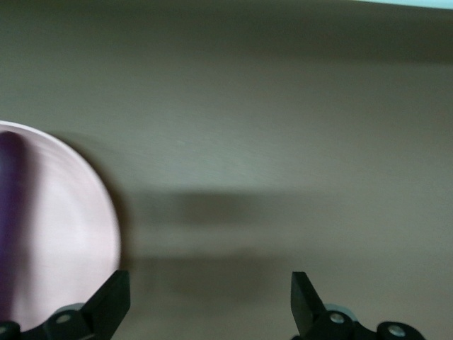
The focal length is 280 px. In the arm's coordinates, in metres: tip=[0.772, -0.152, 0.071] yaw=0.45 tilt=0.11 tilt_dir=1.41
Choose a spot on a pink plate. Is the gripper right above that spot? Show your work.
Pink plate: pixel (68, 234)
Where the gripper would land: (211, 244)
Error right in the image ~ -0.120 m
Error up in the image ~ 0.014 m
Image right, in the arm's axes = (cos(yaw), sin(yaw)) = (cos(0.45), sin(0.45)) = (0.900, 0.435)
Image up, in the arm's axes = (-sin(yaw), cos(yaw)) = (-0.435, 0.900)
Move = error right * image right + error up * image up = -0.120 * (0.900, 0.435) + 0.014 * (-0.435, 0.900) = (-0.114, -0.040) m
Target = tip + move = (0.772, -0.152) + (-0.114, -0.040) = (0.658, -0.192) m
Distance to move = sqrt((-0.114)**2 + (-0.040)**2) = 0.121 m
Lined up (within 0.02 m)? 0.121 >= 0.02, so no
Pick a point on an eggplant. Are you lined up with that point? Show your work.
Eggplant: pixel (10, 212)
Where the gripper would land: (211, 244)
Error right in the image ~ -0.158 m
Error up in the image ~ 0.034 m
Image right, in the arm's axes = (cos(yaw), sin(yaw)) = (cos(0.45), sin(0.45)) = (0.900, 0.435)
Image up, in the arm's axes = (-sin(yaw), cos(yaw)) = (-0.435, 0.900)
Move = error right * image right + error up * image up = -0.158 * (0.900, 0.435) + 0.034 * (-0.435, 0.900) = (-0.157, -0.038) m
Target = tip + move = (0.772, -0.152) + (-0.157, -0.038) = (0.615, -0.190) m
Distance to move = sqrt((-0.157)**2 + (-0.038)**2) = 0.162 m
Lined up (within 0.02 m)? 0.162 >= 0.02, so no
